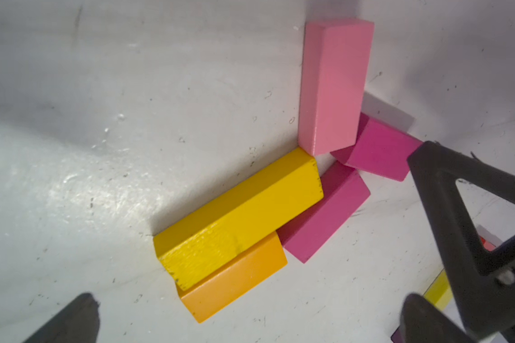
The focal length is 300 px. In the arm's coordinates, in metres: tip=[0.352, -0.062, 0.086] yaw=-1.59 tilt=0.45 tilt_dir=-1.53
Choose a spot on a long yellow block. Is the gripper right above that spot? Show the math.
Long yellow block: pixel (237, 218)
Where the gripper would land: (194, 191)
Gap right in the picture ≈ 0.017 m
Gap up in the picture ≈ -0.012 m
Picture right, in the arm's axes = (cos(yaw), sin(yaw)) = (cos(-1.59), sin(-1.59)) = (-0.019, -1.000)
Picture up, in the arm's axes = (-sin(yaw), cos(yaw)) = (1.000, -0.019)
Move = gap right × picture right + gap up × picture up = 0.017 × (-0.019, -1.000) + (-0.012) × (1.000, -0.019) = (-0.012, -0.017) m
New position = tip + move = (0.352, -0.062) + (-0.012, -0.017) = (0.340, -0.079) m
Distance to move = √((-0.012)² + (-0.017)²) = 0.021 m
Lined up (within 0.02 m)? 0.021 ≥ 0.02, so no
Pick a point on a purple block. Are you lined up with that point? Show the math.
Purple block: pixel (382, 149)
Where the gripper would land: (194, 191)
Gap right in the picture ≈ 0.107 m
Gap up in the picture ≈ 0.006 m
Picture right, in the arm's axes = (cos(yaw), sin(yaw)) = (cos(-1.59), sin(-1.59)) = (-0.019, -1.000)
Picture up, in the arm's axes = (-sin(yaw), cos(yaw)) = (1.000, -0.019)
Move = gap right × picture right + gap up × picture up = 0.107 × (-0.019, -1.000) + 0.006 × (1.000, -0.019) = (0.004, -0.107) m
New position = tip + move = (0.352, -0.062) + (0.004, -0.107) = (0.356, -0.169) m
Distance to move = √(0.004² + (-0.107)²) = 0.107 m
Lined up (within 0.02 m)? 0.107 ≥ 0.02, so no
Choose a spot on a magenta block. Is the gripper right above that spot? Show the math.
Magenta block: pixel (310, 229)
Where the gripper would land: (194, 191)
Gap right in the picture ≈ 0.063 m
Gap up in the picture ≈ -0.036 m
Picture right, in the arm's axes = (cos(yaw), sin(yaw)) = (cos(-1.59), sin(-1.59)) = (-0.019, -1.000)
Picture up, in the arm's axes = (-sin(yaw), cos(yaw)) = (1.000, -0.019)
Move = gap right × picture right + gap up × picture up = 0.063 × (-0.019, -1.000) + (-0.036) × (1.000, -0.019) = (-0.037, -0.062) m
New position = tip + move = (0.352, -0.062) + (-0.037, -0.062) = (0.315, -0.124) m
Distance to move = √((-0.037)² + (-0.062)²) = 0.072 m
Lined up (within 0.02 m)? 0.072 ≥ 0.02, so no
